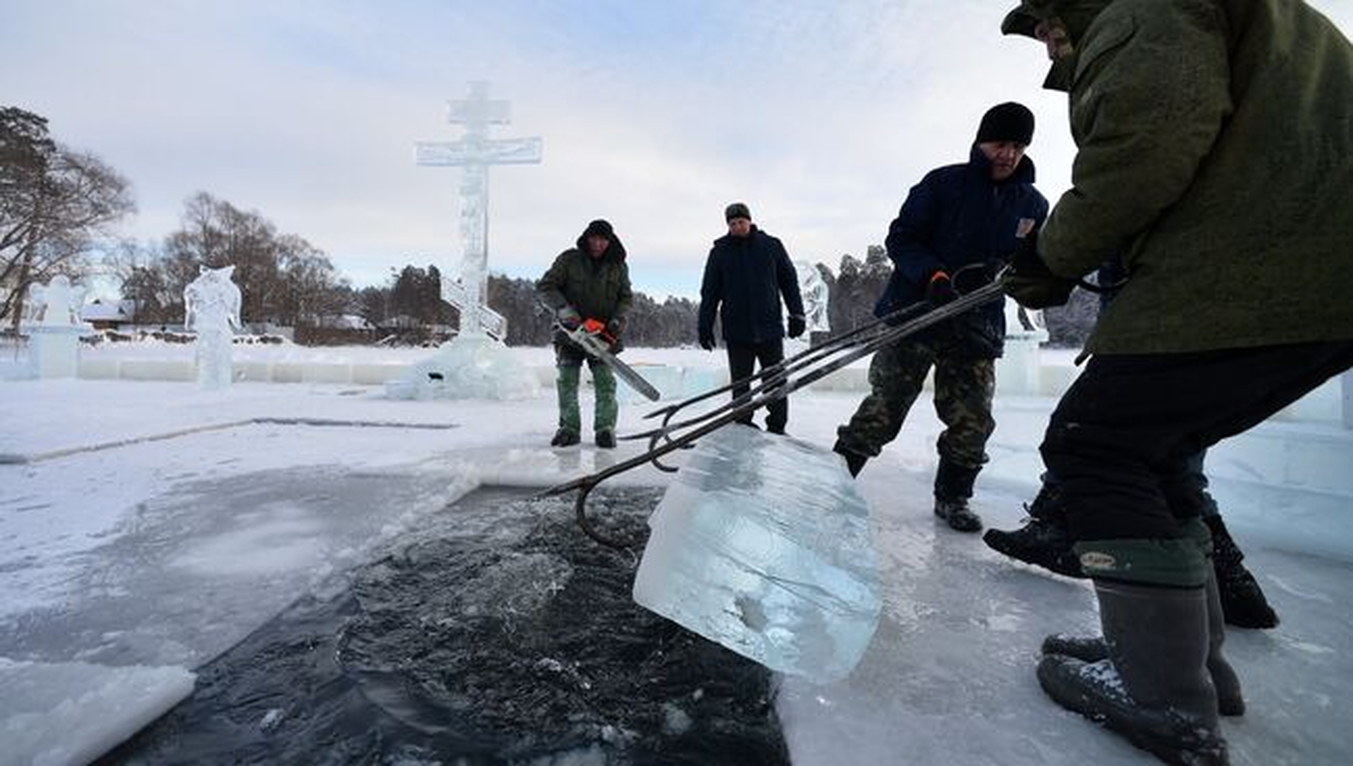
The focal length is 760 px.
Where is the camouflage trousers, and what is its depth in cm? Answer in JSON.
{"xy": [950, 400], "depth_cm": 305.1}
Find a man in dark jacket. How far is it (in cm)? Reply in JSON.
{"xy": [973, 340], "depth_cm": 294.7}
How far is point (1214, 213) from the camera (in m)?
1.473
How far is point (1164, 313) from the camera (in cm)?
150.0
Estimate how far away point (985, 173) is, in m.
2.997
